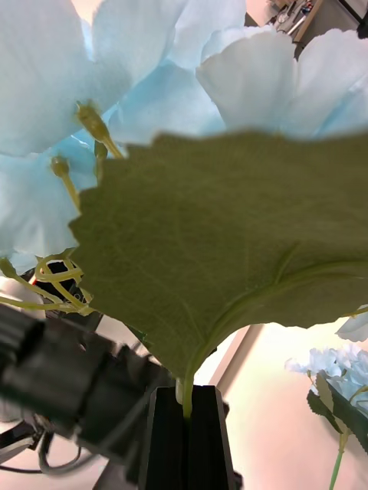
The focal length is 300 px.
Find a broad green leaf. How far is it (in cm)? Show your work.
Pixel: (314, 403)
Edge pixels: (308, 395), (339, 432)
Apparent size = sqrt((339 - 308)**2 + (432 - 395)**2) = 48 px
True size ~ 6.4 cm
Depth = focal length * true size / apparent size = 300 * 6.4 / 48 = 40.0 cm
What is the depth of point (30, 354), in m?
0.237
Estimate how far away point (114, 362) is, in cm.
25.1
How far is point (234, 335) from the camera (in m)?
0.617
